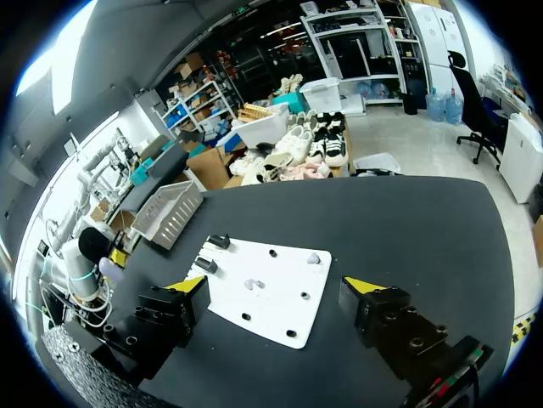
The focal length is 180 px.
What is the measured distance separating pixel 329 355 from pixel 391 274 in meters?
0.143

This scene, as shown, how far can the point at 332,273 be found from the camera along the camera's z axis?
256 mm

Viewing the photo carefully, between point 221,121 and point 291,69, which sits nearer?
point 291,69

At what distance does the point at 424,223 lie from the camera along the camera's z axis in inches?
9.02

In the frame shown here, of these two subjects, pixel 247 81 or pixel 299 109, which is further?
pixel 247 81

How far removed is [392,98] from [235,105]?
292.0cm

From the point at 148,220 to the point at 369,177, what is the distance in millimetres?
859

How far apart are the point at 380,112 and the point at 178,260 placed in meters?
2.987

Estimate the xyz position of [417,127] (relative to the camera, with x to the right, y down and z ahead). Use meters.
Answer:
(1.779, -1.075, 1.529)

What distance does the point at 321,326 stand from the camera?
0.681ft

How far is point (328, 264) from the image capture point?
261 millimetres

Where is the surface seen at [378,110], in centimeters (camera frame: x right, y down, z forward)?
(161.5, -160.1, 211.8)

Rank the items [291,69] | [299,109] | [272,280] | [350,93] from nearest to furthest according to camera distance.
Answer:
1. [272,280]
2. [299,109]
3. [350,93]
4. [291,69]

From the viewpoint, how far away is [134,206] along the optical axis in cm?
116.4

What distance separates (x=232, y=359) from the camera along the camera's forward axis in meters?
0.213

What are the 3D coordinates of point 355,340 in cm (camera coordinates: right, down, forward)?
(10.5, 16.7, 17.5)

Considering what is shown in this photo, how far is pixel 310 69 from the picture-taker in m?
2.521

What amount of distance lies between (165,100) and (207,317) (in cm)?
554.0

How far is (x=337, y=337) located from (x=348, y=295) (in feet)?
0.537

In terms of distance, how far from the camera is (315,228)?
326 mm

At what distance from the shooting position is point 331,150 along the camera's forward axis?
0.792 metres

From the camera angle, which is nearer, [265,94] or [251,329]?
[251,329]

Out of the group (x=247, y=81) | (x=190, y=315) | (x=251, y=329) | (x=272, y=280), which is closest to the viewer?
(x=190, y=315)
